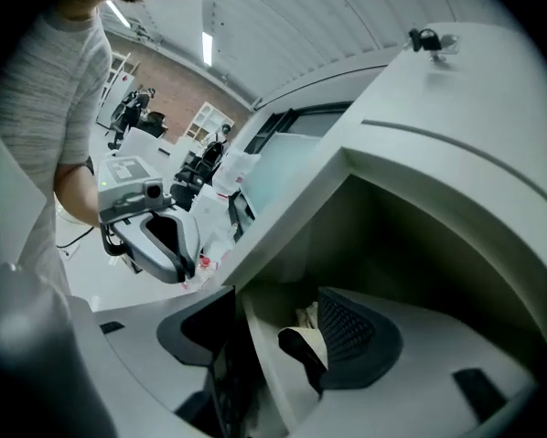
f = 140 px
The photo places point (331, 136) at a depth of 11.8 centimetres.
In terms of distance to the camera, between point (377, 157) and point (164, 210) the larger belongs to point (164, 210).
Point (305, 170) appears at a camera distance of 12.8 centimetres.
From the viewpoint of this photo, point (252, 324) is 16.1 centimetres away.
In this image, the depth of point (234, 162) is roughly 119.9 centimetres.
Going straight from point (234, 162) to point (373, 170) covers 128.7 centimetres.
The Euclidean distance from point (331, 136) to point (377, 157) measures 5.7 centimetres.
